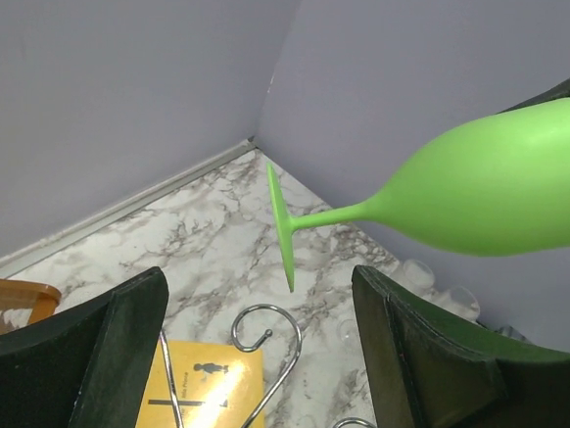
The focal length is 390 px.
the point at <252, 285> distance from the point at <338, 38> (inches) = 20.3
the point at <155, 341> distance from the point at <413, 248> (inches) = 32.5
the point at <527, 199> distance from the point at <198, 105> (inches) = 26.3
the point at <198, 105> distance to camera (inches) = 29.6
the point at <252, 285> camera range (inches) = 27.6
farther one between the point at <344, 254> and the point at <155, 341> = point at <344, 254>
